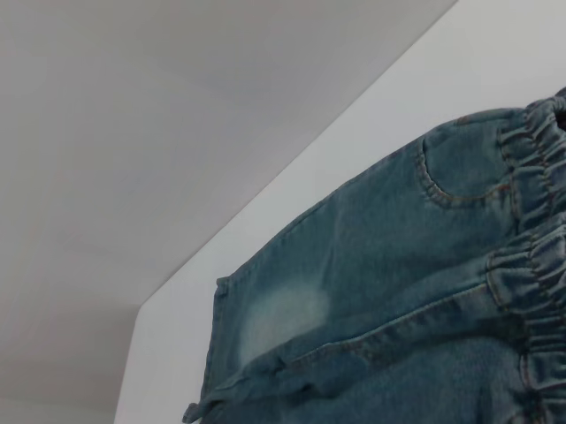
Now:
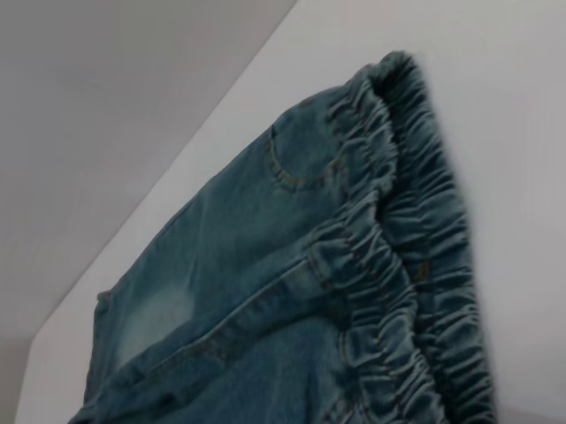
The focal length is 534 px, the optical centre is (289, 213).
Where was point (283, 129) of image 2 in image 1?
[436, 145]
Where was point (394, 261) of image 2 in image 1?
out of view
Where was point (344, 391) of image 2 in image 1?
[522, 409]
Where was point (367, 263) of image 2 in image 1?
[554, 293]
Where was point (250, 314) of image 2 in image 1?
[412, 326]
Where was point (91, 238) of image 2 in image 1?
[207, 224]
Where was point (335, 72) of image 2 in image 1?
[494, 93]
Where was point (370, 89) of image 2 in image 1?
[554, 122]
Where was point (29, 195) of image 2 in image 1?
[160, 184]
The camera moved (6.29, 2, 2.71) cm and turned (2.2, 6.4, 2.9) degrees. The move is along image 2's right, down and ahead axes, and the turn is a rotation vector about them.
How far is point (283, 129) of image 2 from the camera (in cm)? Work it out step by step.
In image 1: (436, 145)
Lens distortion: small
With the camera's turn undone = (436, 145) rotated by (-2.2, -6.4, -2.9) degrees = (370, 161)
Shift in x = 370 − 283 = 87 px
Pixels from centre = 370 − 289 = 81 px
Depth = (focal length × move right − pixels from centre × move ahead) / shift = (534 × 6.29 − 81 × 2.71) / 87 = (3358.86 − 219.51) / 87 = 3139.35 / 87 = 36.1 cm
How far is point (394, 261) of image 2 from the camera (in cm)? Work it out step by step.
In image 1: out of view, so can't triangulate
Depth by eye ≈ 23.1 cm
